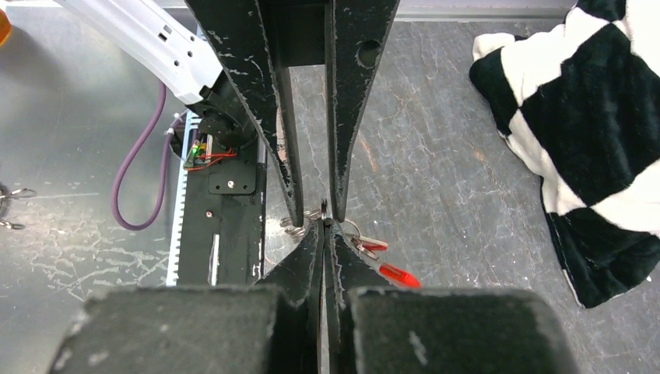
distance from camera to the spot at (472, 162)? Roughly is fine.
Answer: 0.52 meters.
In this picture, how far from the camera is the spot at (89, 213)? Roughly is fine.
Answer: 0.48 meters.
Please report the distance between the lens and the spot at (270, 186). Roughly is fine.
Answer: 0.50 meters.
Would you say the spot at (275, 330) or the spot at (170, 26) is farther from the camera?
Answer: The spot at (170, 26).
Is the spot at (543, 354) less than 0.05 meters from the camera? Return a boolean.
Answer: True
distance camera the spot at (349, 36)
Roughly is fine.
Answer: 0.10 meters.
